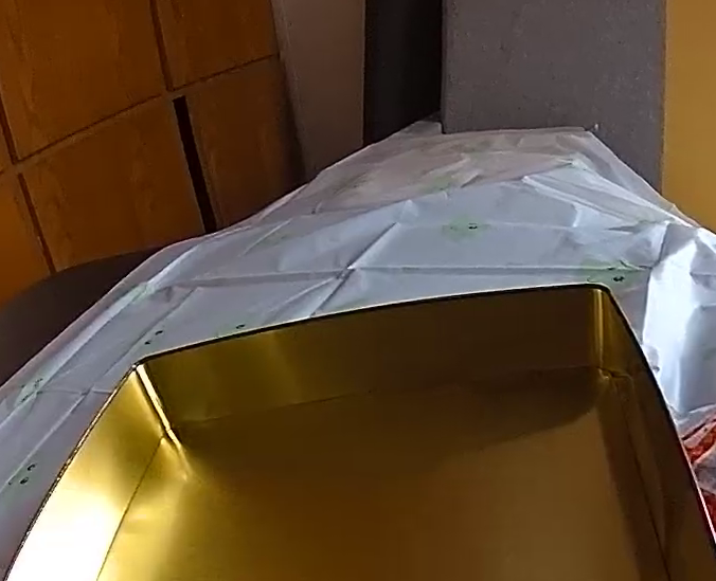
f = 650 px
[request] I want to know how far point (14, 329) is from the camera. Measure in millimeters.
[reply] 735 millimeters
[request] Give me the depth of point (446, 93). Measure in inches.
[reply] 43 inches
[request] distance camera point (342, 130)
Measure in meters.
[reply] 1.54 meters
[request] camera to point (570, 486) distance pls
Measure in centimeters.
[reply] 26 centimeters
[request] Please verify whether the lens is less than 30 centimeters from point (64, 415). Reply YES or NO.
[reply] NO
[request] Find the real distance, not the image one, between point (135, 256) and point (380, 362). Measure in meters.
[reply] 0.56 meters
